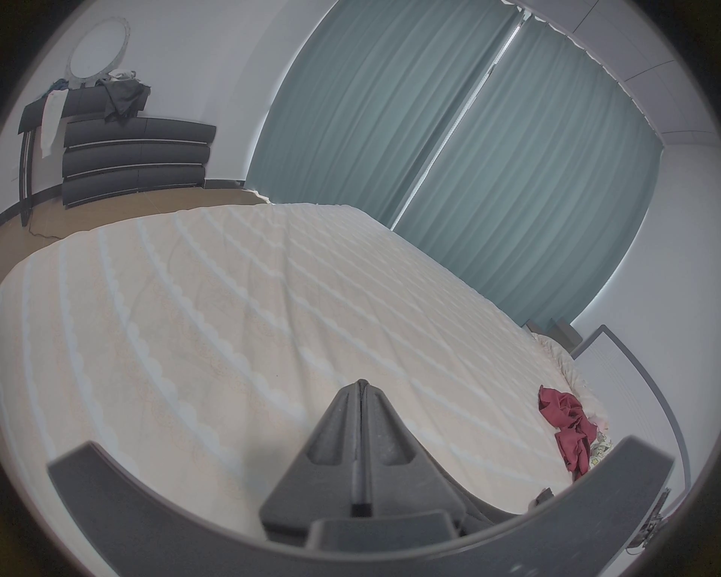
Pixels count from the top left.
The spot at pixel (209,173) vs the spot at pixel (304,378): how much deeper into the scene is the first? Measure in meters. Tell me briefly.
Approximately 1.11 metres.
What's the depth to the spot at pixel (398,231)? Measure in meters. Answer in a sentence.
It's about 1.43 metres away.
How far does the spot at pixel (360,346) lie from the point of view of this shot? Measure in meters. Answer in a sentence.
It's about 0.30 metres away.
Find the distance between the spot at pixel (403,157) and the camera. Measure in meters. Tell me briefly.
1.21 metres, roughly.
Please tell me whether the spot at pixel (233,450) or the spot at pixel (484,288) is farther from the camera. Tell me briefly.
Probably the spot at pixel (484,288).
